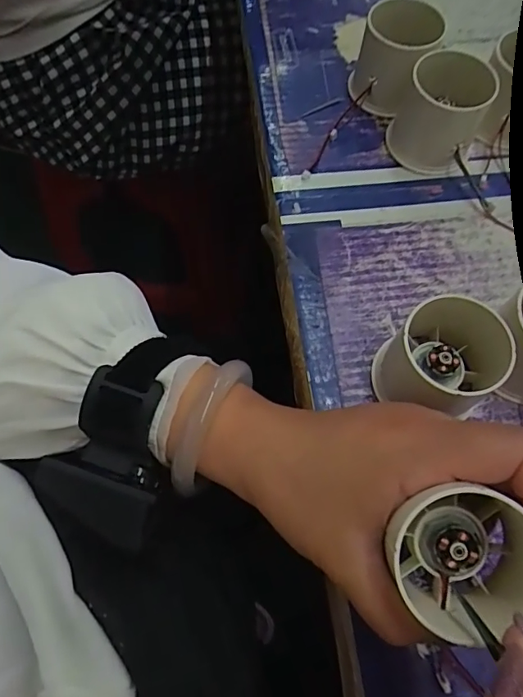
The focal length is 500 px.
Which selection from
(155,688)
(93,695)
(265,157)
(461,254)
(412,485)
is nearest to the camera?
(412,485)

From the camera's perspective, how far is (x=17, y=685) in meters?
0.18

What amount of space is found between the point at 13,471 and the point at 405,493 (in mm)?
203

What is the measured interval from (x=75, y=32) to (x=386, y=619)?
0.58m

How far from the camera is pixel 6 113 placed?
543 millimetres

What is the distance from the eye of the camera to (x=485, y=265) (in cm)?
30.4

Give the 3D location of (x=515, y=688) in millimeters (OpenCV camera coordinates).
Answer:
(63, 85, 125)

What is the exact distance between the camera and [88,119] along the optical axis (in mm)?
533

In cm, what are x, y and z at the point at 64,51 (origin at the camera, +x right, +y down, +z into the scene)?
(-20.1, -30.3, 51.1)

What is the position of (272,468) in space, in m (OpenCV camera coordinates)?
(0.005, 0.049, 0.206)

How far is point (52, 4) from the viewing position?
0.49 metres

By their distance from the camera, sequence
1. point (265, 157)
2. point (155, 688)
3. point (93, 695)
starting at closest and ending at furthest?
point (93, 695) → point (155, 688) → point (265, 157)

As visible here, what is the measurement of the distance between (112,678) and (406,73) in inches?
14.90

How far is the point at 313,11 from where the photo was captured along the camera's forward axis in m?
0.40

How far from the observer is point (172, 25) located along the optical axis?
0.52 m

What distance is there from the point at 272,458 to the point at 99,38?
505 millimetres

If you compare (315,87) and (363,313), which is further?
(315,87)

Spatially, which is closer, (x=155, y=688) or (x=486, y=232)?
(x=155, y=688)

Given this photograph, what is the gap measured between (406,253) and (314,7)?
0.23 metres

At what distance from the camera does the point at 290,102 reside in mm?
360

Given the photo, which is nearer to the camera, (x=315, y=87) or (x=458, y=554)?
(x=458, y=554)

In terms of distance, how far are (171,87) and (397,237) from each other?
363 mm

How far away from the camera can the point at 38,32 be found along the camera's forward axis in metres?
0.50
